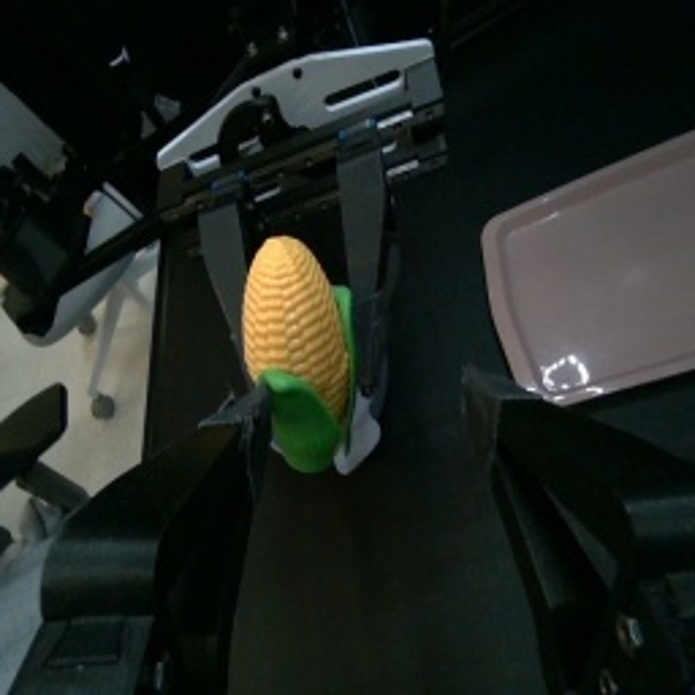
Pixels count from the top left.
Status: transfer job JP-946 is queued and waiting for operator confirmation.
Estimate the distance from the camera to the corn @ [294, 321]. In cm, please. 15.8 cm
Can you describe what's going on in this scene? A toy ear of corn with green leaves is held up between the dark fingers of a gripper over a black surface. Another pair of black gripper jaws is open in the foreground, with a pinkish tray off to the right. A white chair with wheels and a pale floor can be seen on the left.
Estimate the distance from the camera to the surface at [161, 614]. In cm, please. 7.3 cm
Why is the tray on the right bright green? It isn't green; it's a dull pink.
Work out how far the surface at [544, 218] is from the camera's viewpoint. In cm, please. 33.0 cm
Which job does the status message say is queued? The queued job is JP-946.
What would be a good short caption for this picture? Toy corn between two robot grippers
